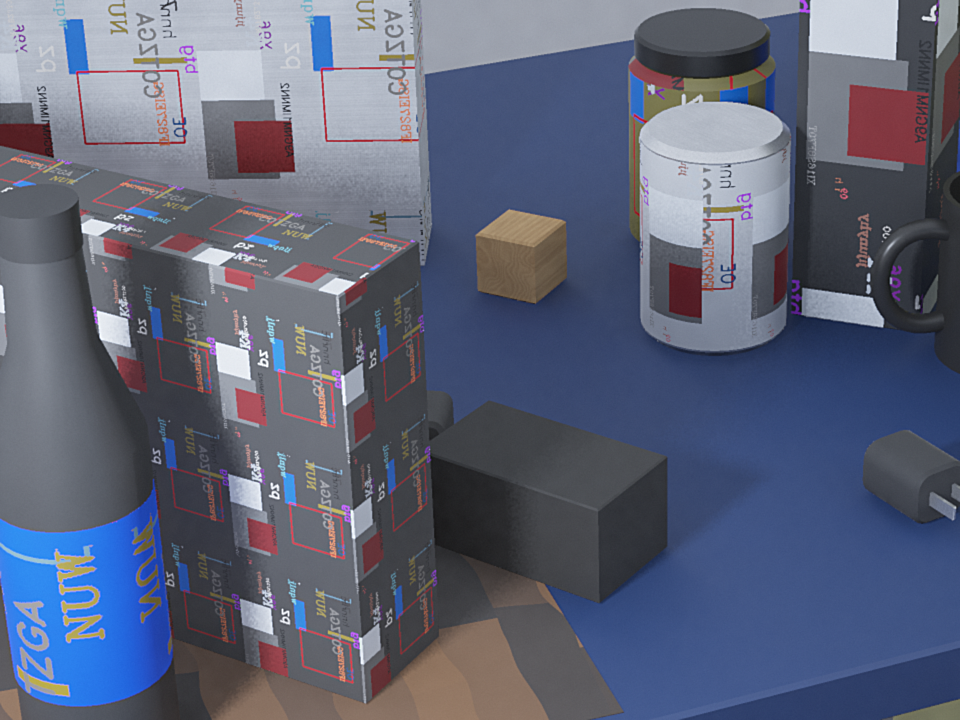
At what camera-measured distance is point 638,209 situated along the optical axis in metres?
1.33

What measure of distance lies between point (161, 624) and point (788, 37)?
2.760ft

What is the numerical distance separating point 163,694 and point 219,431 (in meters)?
0.10

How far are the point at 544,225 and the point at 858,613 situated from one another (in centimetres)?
34.6

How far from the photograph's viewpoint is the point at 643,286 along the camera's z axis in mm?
1238

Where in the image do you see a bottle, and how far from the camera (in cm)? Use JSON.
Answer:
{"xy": [74, 488], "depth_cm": 86.8}

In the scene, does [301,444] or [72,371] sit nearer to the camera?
[72,371]

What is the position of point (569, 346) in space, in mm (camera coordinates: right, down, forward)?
(45, -7, 1243)

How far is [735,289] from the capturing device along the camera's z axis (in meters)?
1.21

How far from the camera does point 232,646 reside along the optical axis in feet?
3.28

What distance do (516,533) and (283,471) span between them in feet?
0.46

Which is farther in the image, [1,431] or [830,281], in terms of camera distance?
[830,281]

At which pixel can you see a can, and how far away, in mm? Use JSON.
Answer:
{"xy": [714, 227], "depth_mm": 1191}

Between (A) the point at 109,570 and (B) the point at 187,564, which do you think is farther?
(B) the point at 187,564

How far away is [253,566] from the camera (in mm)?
974

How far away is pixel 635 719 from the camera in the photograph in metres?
0.96

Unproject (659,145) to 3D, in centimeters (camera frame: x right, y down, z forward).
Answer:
(8.7, -10.4, 119.1)

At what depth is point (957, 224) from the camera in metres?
1.17

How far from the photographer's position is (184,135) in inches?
51.38
